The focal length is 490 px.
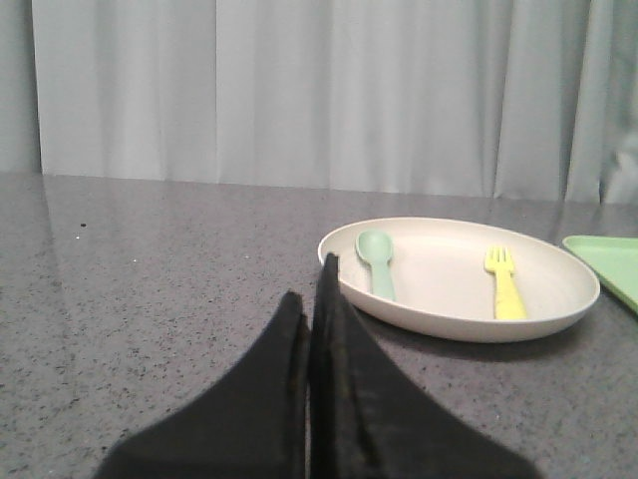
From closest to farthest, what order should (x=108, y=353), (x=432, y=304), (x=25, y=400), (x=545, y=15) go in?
(x=25, y=400)
(x=108, y=353)
(x=432, y=304)
(x=545, y=15)

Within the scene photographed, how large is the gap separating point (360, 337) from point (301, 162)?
0.687 meters

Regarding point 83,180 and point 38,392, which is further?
point 83,180

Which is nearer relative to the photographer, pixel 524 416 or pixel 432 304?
pixel 524 416

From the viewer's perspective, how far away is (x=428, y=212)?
675mm

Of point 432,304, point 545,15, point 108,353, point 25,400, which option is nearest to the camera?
point 25,400

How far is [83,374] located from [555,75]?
2.319 feet

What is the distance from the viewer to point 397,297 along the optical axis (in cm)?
39.8

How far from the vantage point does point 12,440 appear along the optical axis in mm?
237

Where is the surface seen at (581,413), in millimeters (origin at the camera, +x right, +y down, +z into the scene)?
(146, 110, 276)

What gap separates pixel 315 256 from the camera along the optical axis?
49.2cm

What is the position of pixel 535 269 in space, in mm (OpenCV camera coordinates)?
(197, 48, 449)

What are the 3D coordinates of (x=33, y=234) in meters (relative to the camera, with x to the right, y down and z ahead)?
(-0.305, 0.018, 0.525)

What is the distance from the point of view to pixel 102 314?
0.361 m

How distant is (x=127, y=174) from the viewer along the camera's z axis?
31.23 inches

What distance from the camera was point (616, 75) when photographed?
72.6 centimetres

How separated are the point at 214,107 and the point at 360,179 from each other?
0.826 feet

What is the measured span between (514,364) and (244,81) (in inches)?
22.43

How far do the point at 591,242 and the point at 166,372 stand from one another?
0.466 meters

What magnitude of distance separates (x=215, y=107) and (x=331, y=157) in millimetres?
194

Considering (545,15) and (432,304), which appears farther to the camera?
(545,15)

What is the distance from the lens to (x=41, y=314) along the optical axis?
0.357 metres

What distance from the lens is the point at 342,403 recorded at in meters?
0.078
